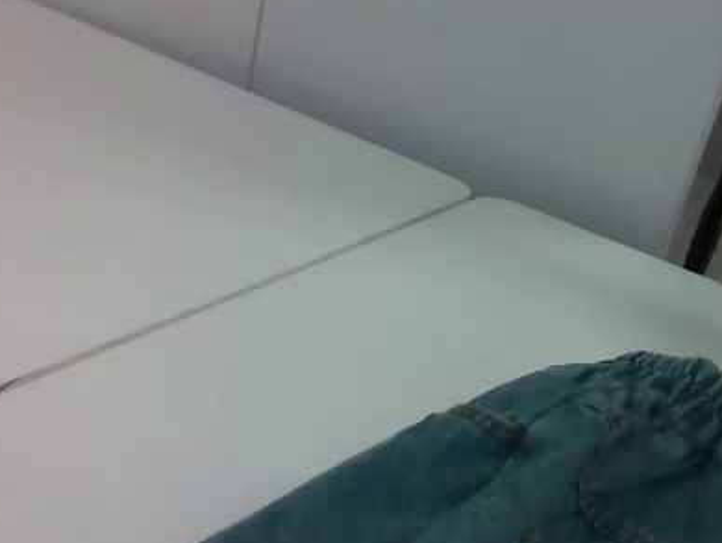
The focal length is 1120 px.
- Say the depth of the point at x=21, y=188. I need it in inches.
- Approx. 26 in.
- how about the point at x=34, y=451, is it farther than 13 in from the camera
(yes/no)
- Yes.
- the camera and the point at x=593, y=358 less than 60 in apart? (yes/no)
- Yes.
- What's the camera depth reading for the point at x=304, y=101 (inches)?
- Approx. 38 in.
